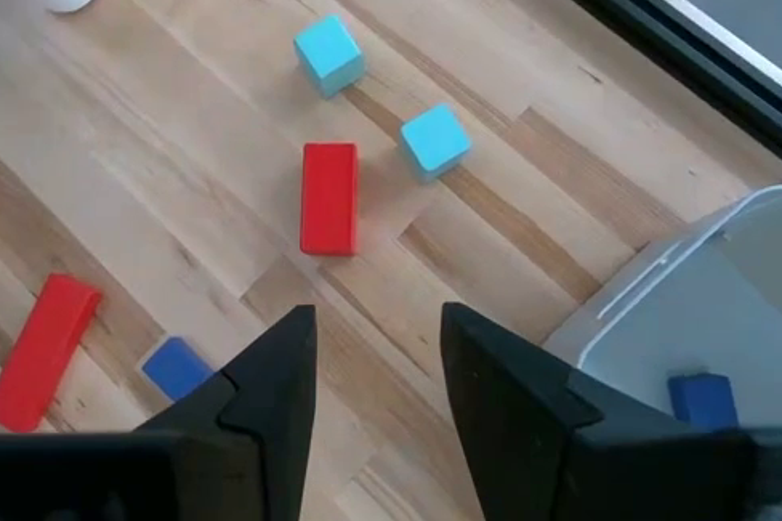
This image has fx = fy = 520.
Question: How much is the width of the red block at pixel x=326, y=196 (cm)?
Answer: 3.0 centimetres

Question: How long is the red block at pixel x=326, y=196, as best you can tell?
[a] 27.0 centimetres
[b] 10.3 centimetres
[c] 6.4 centimetres
[d] 16.7 centimetres
Answer: [c] 6.4 centimetres

Question: What's the as-the-crow-flies distance from the purple-blue block at pixel x=697, y=398 to the red block at pixel x=326, y=196?
[a] 2.9 centimetres
[b] 5.7 centimetres
[c] 11.4 centimetres
[d] 22.6 centimetres
Answer: [d] 22.6 centimetres

